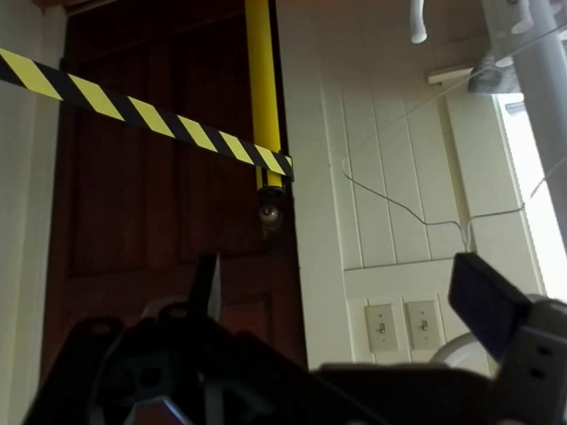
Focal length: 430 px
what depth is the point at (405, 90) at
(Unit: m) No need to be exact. 1.3 m
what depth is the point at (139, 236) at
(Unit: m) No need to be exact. 1.4 m
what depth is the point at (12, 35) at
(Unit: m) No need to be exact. 1.6 m
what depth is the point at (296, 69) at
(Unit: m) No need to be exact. 1.4 m
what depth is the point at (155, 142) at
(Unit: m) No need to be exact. 1.5 m
